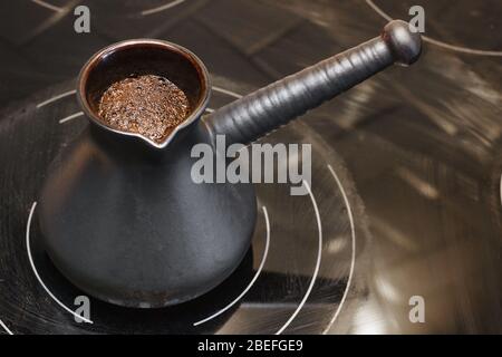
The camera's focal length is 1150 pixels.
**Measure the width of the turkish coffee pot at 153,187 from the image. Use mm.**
115

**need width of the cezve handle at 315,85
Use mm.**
17

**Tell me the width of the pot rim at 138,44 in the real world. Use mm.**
59

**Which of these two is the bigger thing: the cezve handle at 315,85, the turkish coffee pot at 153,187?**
turkish coffee pot

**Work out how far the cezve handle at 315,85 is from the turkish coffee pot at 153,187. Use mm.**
88

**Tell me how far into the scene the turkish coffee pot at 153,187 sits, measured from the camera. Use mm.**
508

